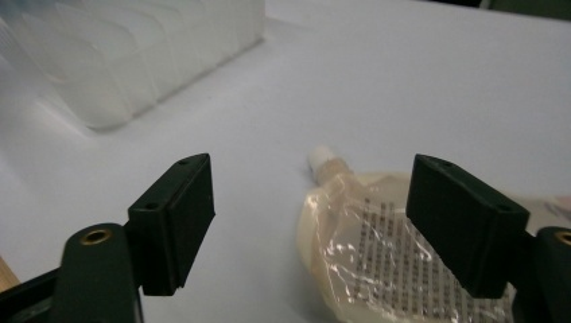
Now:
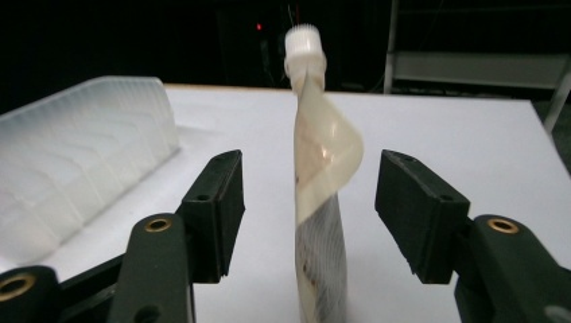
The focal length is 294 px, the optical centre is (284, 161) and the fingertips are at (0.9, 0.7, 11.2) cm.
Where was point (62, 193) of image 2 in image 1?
[141, 54]
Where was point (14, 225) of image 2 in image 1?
[88, 78]
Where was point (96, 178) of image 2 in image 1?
[177, 47]
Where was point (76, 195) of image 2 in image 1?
[155, 63]
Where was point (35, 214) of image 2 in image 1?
[112, 72]
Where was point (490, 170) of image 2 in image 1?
out of view
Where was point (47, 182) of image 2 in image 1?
[127, 36]
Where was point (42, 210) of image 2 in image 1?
[119, 69]
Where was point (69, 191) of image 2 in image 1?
[149, 55]
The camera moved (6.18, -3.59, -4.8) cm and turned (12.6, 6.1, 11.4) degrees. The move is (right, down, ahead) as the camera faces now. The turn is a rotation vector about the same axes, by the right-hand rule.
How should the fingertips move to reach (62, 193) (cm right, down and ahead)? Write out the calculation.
Match in image 1: (141, 54)
Lens distortion: small
Corrected for the turn = (141, 54) rotated by (-12.6, -6.1, -11.4) degrees = (95, 152)
Shift in y = 152 - 193 = -41 px
Pixels from centre = 152 - 161 = -9 px
Depth = (focal length × move down - pixels from centre × move ahead) / shift = (294 × (-3.59) - (-9) × (-4.8)) / (-41) = (-1055.46 - 43.2) / (-41) = -1098.66 / (-41) = 26.8 cm
Right of the camera ≈ -20.5 cm
Down from the camera ≈ 3.0 cm
From the fingertips = (right, down, depth) - fingertips = (-20.5, 3.0, 26.8) - (0.9, 0.7, 11.2) = (-21.4, 2.3, 15.6) cm
If I closed now, would that point be between the fingertips? no
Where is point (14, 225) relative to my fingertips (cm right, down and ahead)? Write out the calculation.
Match in image 1: (88, 78)
Lens distortion: small
Corrected for the turn = (88, 78) rotated by (-12.6, -6.1, -11.4) degrees = (38, 186)
Shift in y = 186 - 225 = -39 px
Pixels from centre = 186 - 161 = 25 px
Depth = (focal length × move down - pixels from centre × move ahead) / shift = (294 × (-3.59) - 25 × (-4.8)) / (-39) = (-1055.46 - (-120)) / (-39) = -935.46 / (-39) = 24.0 cm
Right of the camera ≈ -22.3 cm
Down from the camera ≈ 5.3 cm
From the fingertips = (right, down, depth) - fingertips = (-22.3, 5.3, 24.0) - (0.9, 0.7, 11.2) = (-23.2, 4.6, 12.8) cm
If I closed now, would that point be between the fingertips? no
